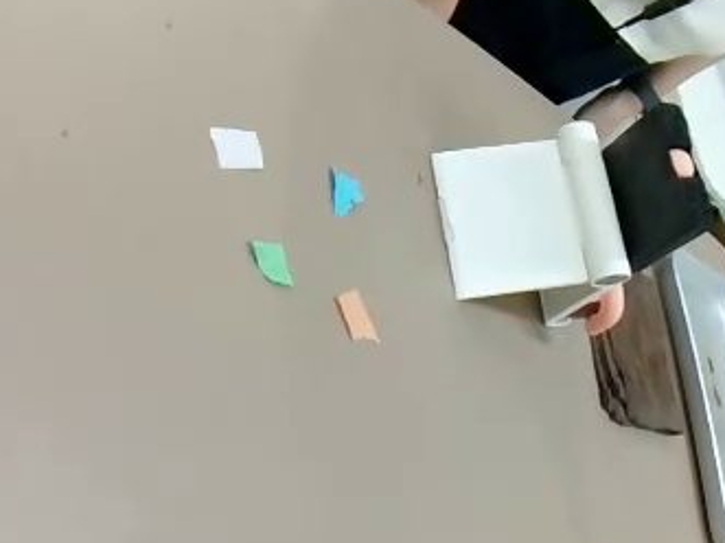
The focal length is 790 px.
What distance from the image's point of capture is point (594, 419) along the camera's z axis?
597mm

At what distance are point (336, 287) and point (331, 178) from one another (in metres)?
0.07

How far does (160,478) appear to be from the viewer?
0.942 ft

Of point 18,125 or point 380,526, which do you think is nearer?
point 18,125

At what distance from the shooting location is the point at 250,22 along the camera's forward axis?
425 millimetres

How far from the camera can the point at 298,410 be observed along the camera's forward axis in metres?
0.36

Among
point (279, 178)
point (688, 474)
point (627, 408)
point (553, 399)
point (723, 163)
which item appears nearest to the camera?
point (279, 178)

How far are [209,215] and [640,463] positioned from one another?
0.47m

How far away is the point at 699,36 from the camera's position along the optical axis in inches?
32.07

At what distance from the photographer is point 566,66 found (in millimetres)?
848

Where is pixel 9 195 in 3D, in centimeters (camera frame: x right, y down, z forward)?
(-13.2, -3.2, 27.8)

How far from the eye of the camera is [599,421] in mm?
605

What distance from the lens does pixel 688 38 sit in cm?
81.7

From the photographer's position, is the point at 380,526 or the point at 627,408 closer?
the point at 380,526

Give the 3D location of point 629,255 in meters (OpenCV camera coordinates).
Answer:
(0.170, -0.014, 0.486)

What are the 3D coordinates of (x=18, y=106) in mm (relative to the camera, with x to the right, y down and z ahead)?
(-135, -70, 292)

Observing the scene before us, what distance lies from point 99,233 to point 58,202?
0.070ft

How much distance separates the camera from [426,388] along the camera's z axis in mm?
438

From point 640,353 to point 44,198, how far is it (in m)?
0.57

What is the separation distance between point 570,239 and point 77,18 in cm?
32.2

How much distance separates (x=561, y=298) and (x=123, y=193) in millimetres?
342

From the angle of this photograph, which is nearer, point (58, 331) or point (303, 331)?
point (58, 331)

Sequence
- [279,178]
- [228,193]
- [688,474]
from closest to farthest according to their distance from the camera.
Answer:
[228,193] → [279,178] → [688,474]
